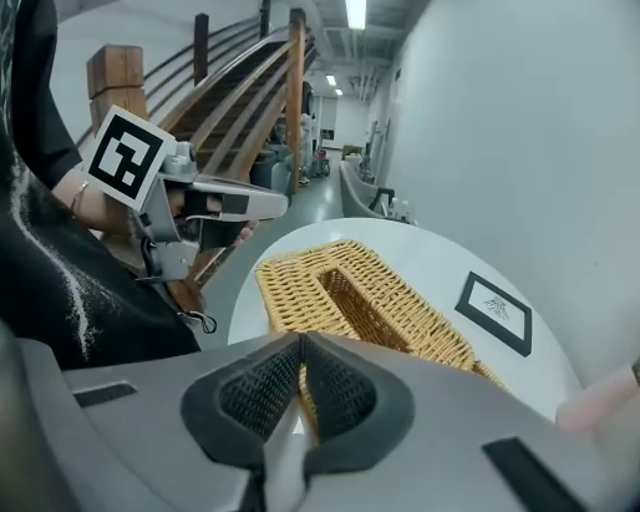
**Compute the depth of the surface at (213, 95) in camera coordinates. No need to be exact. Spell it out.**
sixty-five inches

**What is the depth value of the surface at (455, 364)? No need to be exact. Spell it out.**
five inches

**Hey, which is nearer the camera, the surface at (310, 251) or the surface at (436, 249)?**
the surface at (310, 251)

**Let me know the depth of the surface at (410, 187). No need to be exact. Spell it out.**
fifty-four inches

